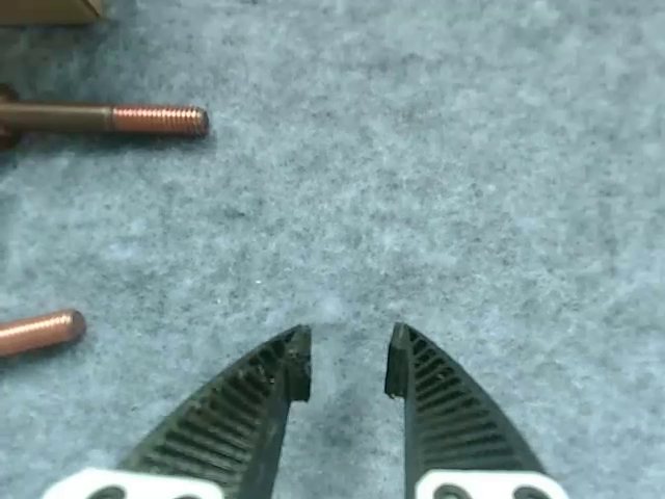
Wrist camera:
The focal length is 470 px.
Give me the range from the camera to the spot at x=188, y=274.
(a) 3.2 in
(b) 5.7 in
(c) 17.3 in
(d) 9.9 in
(b) 5.7 in
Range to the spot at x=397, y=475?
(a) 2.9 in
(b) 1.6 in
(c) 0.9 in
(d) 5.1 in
(d) 5.1 in
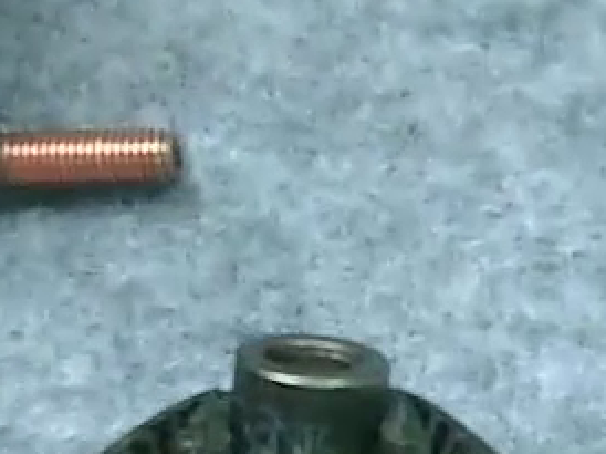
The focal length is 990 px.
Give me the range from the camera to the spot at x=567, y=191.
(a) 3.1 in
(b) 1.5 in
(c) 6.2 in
(c) 6.2 in
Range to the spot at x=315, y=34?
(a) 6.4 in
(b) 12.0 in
(a) 6.4 in
